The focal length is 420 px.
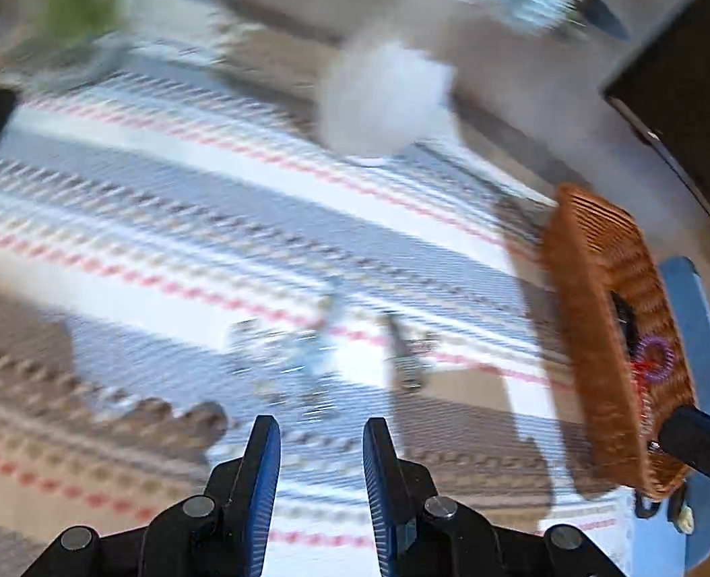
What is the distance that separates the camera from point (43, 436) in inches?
5.92

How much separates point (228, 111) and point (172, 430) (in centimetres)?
24.4

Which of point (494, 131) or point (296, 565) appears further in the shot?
point (494, 131)

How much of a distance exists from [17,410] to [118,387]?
2.33 inches

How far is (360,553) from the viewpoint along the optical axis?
7.54 inches

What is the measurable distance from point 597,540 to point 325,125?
41.4 cm

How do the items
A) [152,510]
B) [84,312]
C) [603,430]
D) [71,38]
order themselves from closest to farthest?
[152,510] → [84,312] → [71,38] → [603,430]

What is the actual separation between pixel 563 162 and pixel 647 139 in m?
0.169

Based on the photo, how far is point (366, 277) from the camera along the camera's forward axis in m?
0.279

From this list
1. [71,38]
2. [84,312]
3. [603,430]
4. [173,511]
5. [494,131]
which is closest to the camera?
[173,511]

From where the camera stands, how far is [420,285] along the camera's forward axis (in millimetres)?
297

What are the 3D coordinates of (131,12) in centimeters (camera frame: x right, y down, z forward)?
(-19.9, -26.4, 28.0)

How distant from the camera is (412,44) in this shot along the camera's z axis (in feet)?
0.776

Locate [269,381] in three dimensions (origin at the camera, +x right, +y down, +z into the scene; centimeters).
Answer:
(-4.6, 5.0, 21.8)

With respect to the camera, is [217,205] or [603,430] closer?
[217,205]

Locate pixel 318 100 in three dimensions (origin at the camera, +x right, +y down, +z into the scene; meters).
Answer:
(-0.026, -0.145, 0.296)

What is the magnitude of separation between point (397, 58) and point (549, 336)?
0.257m

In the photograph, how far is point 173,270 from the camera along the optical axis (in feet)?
0.731

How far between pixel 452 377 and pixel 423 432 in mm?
47

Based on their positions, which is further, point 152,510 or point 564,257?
point 564,257

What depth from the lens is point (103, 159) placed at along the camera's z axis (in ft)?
0.770

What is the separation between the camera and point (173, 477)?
0.565 ft

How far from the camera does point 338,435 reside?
0.219 meters
